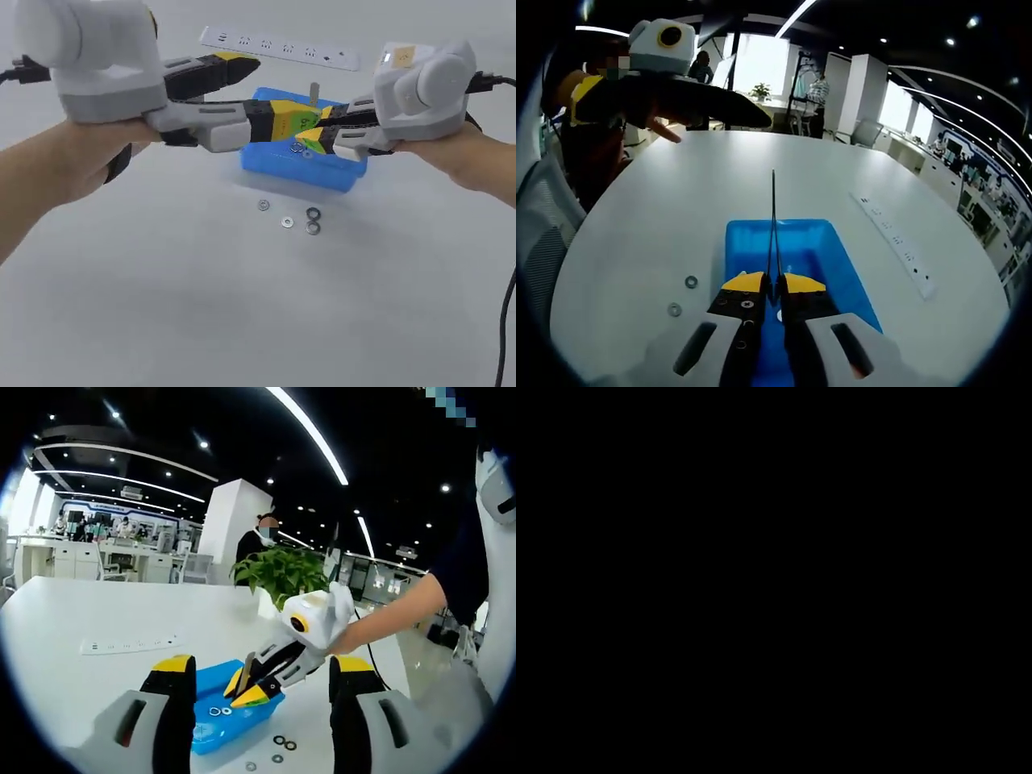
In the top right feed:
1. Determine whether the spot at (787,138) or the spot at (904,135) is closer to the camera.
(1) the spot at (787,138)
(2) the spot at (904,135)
1
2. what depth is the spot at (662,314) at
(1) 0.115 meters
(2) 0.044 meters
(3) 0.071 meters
1
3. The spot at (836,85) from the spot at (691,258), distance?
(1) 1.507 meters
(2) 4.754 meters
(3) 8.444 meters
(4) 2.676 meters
2
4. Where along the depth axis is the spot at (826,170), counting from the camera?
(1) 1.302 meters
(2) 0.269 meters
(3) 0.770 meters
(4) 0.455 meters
4
